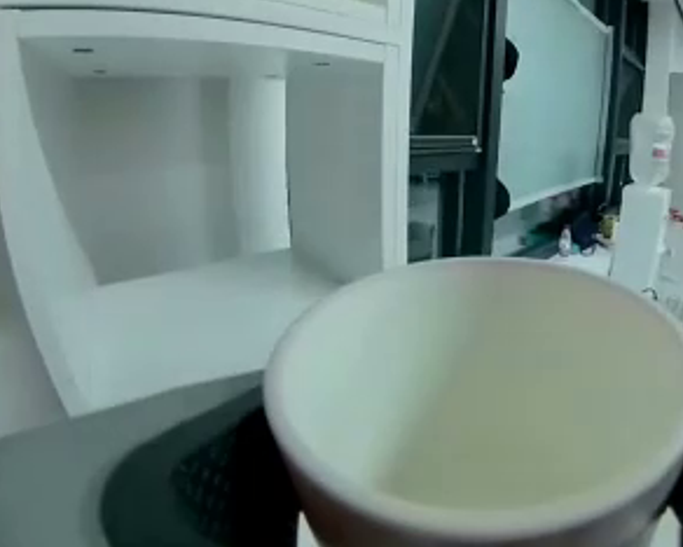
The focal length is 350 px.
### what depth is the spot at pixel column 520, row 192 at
1.64 m

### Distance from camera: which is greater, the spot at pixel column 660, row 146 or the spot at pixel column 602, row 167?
The spot at pixel column 602, row 167

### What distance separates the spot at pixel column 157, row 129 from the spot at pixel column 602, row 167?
2.86 m

